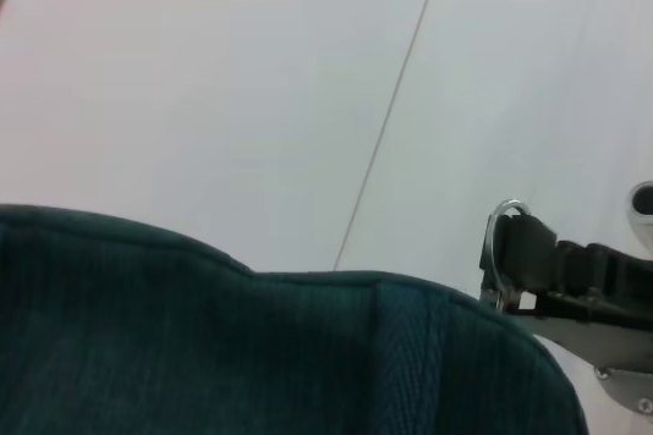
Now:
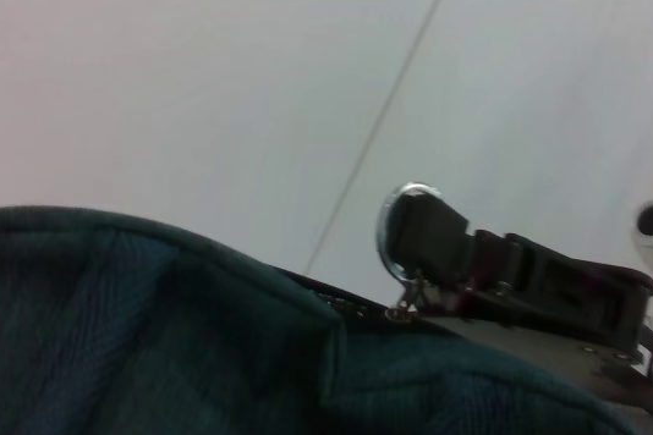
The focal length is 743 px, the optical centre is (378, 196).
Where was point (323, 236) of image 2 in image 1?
[335, 267]
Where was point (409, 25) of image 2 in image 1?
[394, 64]
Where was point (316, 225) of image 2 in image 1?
[328, 258]
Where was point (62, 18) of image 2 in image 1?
[86, 102]
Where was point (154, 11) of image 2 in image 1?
[165, 84]
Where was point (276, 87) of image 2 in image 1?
[279, 137]
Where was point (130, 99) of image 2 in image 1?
[151, 165]
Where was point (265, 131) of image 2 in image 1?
[273, 177]
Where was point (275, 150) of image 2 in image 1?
[284, 194]
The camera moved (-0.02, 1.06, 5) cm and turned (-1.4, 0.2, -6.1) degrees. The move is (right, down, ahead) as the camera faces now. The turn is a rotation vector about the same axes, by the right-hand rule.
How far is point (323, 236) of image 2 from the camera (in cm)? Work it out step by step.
In image 1: (335, 267)
Lens distortion: small
Without the rotation = (335, 267) rotated by (1.4, -0.2, 6.1) degrees = (326, 244)
Parallax in y = 244 − 236 = 8 px, too small to triangulate
Depth ≈ 65.7 cm
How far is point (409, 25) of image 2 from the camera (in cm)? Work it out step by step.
In image 1: (394, 64)
Lens distortion: small
Without the rotation = (394, 64) rotated by (1.4, -0.2, 6.1) degrees = (406, 48)
Parallax in y = 48 − 25 = 23 px
Pixels from centre = 48 − 196 = -148 px
Depth = (focal length × move down − pixels from centre × move ahead) / parallax = (743 × 1.06 − (-148) × 5) / 23 = (787.58 − (-740)) / 23 = 1527.58 / 23 = 66.4 cm
